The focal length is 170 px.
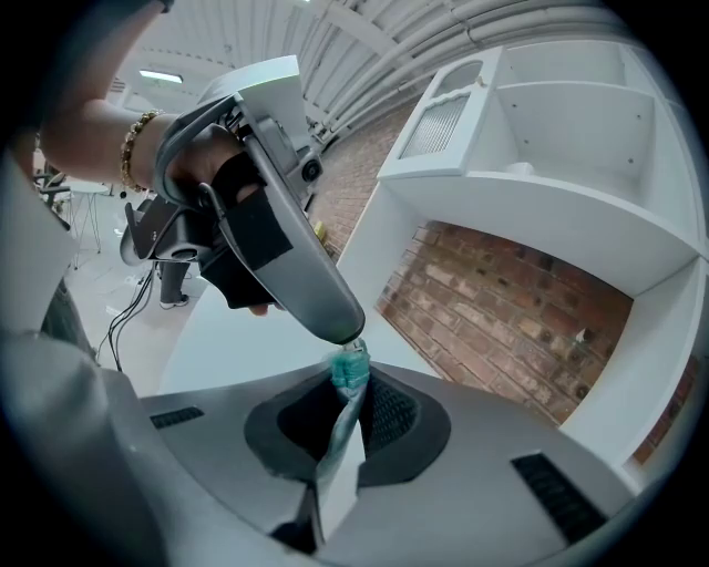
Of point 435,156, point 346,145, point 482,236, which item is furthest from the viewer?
point 346,145

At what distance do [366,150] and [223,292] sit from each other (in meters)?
1.881

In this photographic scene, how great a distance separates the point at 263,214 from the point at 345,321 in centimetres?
6.7

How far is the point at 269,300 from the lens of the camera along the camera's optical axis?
11.8cm

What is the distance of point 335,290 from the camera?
0.082m

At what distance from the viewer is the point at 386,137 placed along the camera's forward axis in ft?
3.896

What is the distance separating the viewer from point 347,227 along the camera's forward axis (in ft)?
4.134

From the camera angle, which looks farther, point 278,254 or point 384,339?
point 384,339

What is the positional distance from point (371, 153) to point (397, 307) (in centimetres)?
141.8

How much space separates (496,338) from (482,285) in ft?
0.540

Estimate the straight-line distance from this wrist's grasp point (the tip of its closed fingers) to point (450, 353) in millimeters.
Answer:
511

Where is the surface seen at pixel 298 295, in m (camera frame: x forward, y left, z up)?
(0.080, 0.027, -0.007)

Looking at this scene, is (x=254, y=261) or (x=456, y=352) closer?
(x=254, y=261)

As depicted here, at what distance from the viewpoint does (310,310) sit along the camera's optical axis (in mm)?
83

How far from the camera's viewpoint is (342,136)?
8.052 feet

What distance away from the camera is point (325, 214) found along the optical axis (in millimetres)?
1781

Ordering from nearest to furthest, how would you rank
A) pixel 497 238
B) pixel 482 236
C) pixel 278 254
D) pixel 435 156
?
pixel 278 254, pixel 435 156, pixel 497 238, pixel 482 236

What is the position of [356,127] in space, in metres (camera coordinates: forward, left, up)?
(2.047, -0.035, 2.353)

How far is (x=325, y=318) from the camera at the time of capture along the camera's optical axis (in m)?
0.085

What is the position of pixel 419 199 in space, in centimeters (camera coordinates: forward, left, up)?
(47.8, -20.6, 25.5)

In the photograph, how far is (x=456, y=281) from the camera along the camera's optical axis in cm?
51.5

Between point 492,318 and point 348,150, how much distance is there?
2456mm

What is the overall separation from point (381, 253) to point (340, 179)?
1.562 meters

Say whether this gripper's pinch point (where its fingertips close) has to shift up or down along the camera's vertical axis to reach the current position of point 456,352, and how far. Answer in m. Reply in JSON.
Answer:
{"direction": "down", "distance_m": 0.172}

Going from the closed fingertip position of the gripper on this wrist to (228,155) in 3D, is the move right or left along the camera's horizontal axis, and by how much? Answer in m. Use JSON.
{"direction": "left", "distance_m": 0.068}

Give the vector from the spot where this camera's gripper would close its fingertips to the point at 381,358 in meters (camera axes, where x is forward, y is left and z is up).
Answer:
(0.422, -0.100, -0.208)
